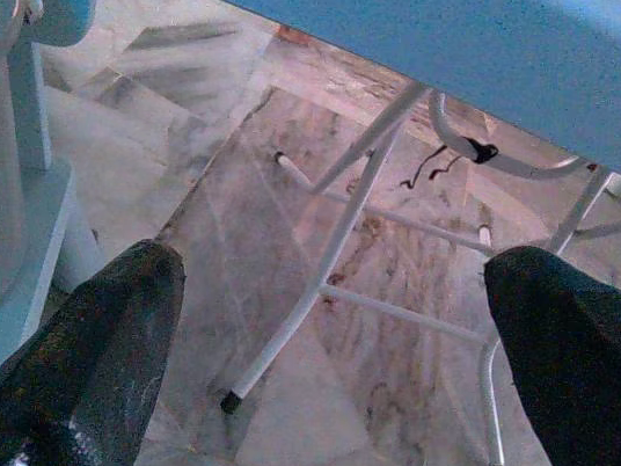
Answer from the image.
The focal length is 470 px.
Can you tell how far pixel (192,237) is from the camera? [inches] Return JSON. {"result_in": 36}
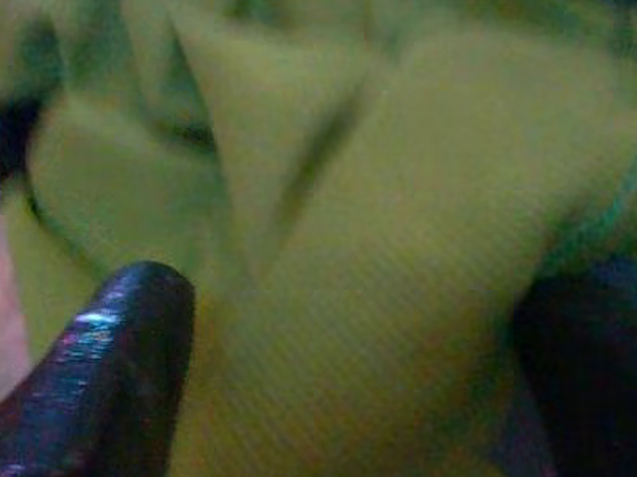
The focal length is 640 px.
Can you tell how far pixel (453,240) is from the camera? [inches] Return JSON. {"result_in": 3}
